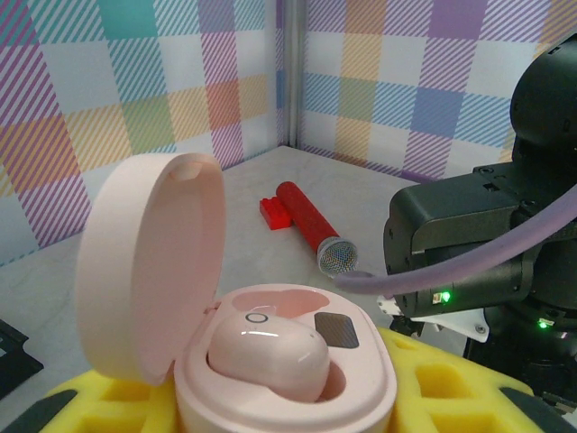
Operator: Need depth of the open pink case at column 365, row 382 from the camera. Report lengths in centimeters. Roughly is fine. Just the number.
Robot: 6
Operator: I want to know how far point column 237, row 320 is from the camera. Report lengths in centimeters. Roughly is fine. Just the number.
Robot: 6
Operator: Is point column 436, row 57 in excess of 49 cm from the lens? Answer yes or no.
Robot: Yes.
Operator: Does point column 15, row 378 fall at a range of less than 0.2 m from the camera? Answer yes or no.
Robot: No.
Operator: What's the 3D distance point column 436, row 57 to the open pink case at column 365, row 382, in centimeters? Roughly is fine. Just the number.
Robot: 74
